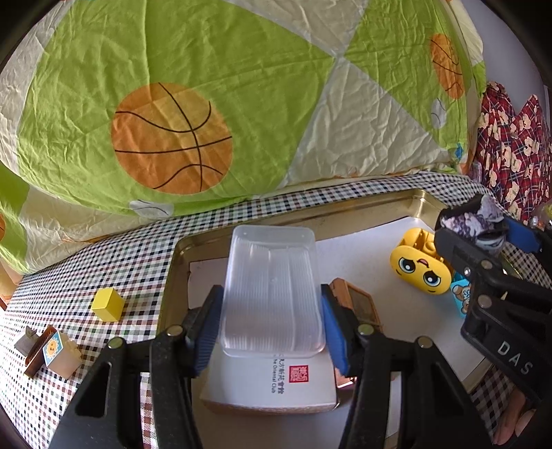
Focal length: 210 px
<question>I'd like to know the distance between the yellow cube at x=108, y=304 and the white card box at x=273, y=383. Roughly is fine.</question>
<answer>0.18 metres</answer>
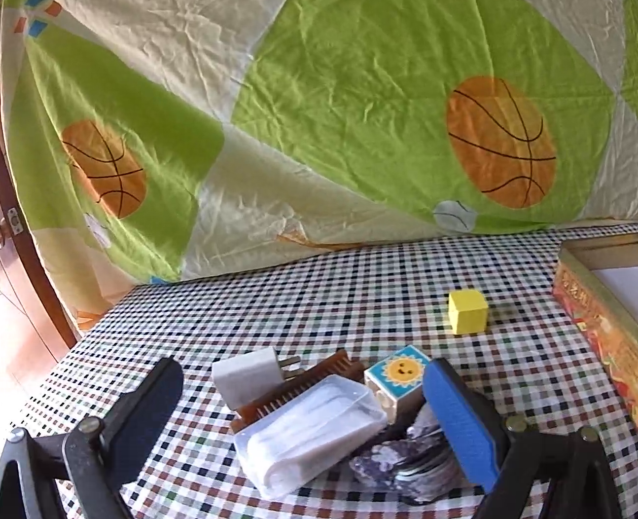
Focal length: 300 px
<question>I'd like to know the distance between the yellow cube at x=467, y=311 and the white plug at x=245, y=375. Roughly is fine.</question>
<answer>0.17 metres</answer>
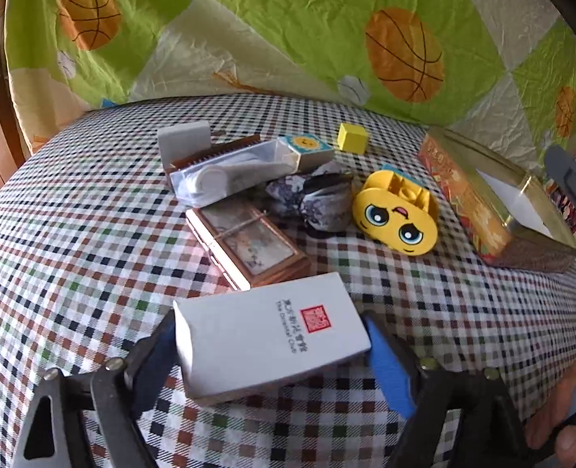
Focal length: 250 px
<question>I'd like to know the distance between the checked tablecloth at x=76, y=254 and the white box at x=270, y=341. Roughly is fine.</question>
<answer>0.15 metres</answer>
